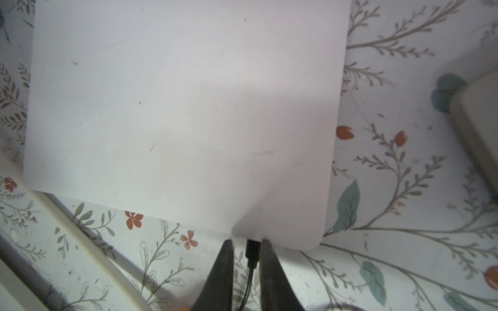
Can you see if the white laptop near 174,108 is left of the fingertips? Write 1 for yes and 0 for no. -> 1
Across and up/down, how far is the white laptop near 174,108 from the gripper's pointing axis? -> 1.6 in to the left; 2.5 in up.
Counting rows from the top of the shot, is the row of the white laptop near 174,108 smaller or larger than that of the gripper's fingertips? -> Smaller.
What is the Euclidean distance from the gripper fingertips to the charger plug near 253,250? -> 0.2 in.
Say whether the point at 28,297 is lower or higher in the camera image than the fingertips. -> Lower.
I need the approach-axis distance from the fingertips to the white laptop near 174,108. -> 1.4 in.
